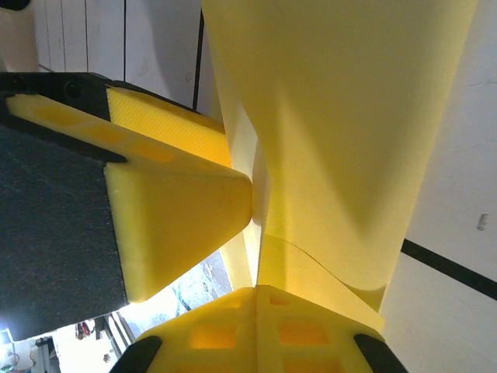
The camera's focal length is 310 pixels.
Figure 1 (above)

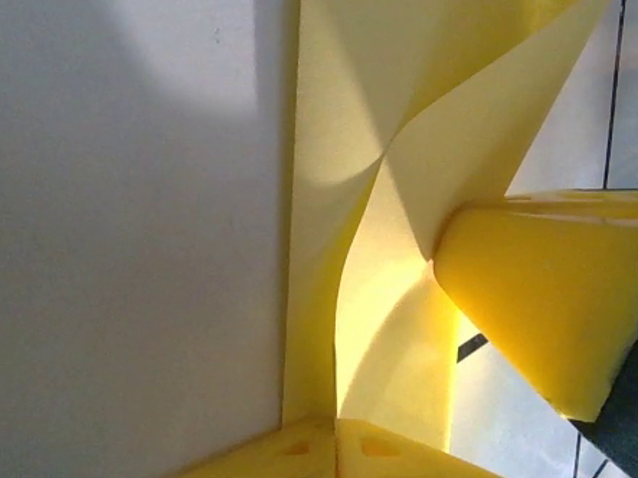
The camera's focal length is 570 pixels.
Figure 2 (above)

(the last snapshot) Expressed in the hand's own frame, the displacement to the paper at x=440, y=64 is 2.0 cm right, 5.5 cm up and 3.6 cm forward.
